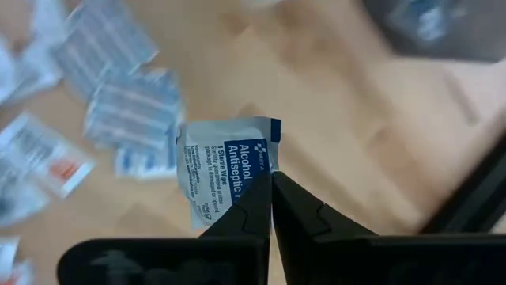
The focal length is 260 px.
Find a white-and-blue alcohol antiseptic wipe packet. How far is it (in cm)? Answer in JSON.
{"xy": [227, 149], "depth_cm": 11.6}
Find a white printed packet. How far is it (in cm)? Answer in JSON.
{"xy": [60, 165], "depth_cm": 20.5}
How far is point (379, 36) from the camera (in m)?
0.251
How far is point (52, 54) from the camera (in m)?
0.186
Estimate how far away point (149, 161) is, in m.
0.225
